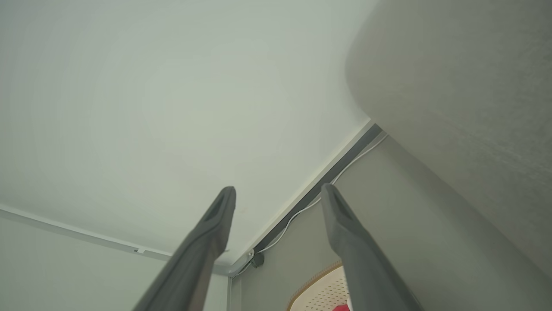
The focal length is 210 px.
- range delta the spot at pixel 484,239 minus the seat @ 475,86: 21.2 cm
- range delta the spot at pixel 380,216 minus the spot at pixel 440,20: 37.7 cm
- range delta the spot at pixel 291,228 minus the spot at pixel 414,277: 46.1 cm
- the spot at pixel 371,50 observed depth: 34.5 cm
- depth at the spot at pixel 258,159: 73.7 cm
